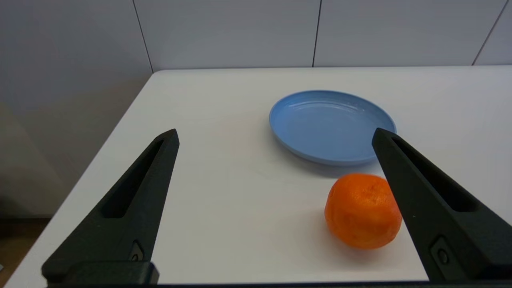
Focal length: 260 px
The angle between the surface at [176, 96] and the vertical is 90°.
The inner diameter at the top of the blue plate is 0.19 m.
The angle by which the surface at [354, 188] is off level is 18°.
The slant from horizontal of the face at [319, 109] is 9°.
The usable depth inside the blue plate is 0.02 m.
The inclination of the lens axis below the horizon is 40°.
